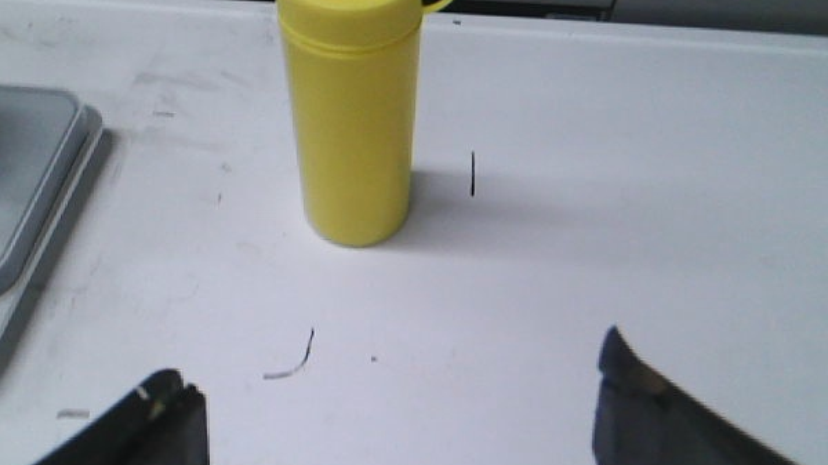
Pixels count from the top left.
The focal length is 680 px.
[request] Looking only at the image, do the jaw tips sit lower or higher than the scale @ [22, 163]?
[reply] lower
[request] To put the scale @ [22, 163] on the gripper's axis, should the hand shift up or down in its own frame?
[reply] down
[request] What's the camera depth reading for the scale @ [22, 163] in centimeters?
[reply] 37.8 centimeters
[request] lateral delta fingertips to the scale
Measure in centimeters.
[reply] 20.3 centimeters left
